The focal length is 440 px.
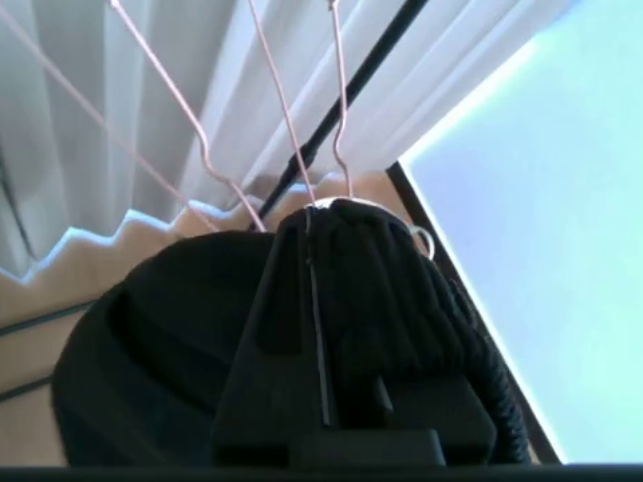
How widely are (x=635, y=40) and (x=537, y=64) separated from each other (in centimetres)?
24.7

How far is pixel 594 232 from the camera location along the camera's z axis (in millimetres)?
1350

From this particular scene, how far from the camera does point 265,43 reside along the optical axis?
2.793 feet

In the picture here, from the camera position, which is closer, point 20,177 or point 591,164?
point 20,177

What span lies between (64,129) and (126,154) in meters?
0.183

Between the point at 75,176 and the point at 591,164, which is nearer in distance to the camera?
the point at 75,176

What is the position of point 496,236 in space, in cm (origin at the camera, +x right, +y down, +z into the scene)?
(62.5, -1.7, 161.7)

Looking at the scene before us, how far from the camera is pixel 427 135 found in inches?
68.71

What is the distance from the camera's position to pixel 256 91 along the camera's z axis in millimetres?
1038

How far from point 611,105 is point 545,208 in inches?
13.66

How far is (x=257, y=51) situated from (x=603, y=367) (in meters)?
1.387

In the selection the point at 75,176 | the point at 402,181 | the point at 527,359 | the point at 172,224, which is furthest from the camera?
the point at 402,181

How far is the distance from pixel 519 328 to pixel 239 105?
1.260 m

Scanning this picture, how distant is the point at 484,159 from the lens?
5.183 ft

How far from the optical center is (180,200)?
1.328 meters

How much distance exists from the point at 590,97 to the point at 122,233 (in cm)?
143.9

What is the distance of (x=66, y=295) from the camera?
1.228 m

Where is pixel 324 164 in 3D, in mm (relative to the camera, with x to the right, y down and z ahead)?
(11, -283, 1619)

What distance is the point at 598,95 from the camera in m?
1.250

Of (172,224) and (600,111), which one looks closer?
(600,111)

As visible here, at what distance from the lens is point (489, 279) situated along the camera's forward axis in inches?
66.30

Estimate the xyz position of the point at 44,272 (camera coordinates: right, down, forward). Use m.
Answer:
(-0.808, 0.092, 1.228)

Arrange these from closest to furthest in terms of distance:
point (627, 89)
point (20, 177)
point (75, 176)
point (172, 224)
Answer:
point (20, 177), point (75, 176), point (627, 89), point (172, 224)
